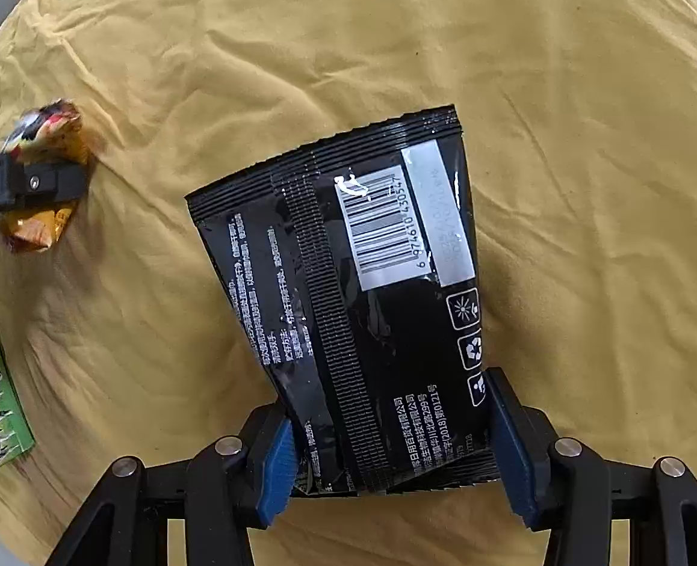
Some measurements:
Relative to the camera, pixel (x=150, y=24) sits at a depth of 0.144 metres.
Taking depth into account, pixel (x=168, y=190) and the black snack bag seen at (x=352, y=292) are 0.116 metres apart.
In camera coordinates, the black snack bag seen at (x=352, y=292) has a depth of 0.089 metres.
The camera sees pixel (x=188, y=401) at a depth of 0.168 metres.
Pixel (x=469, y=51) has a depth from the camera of 0.119 metres.
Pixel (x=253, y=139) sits 0.141 metres from the camera.
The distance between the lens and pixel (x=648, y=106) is 0.104 metres.
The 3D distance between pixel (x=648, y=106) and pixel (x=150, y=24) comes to 0.254 metres.
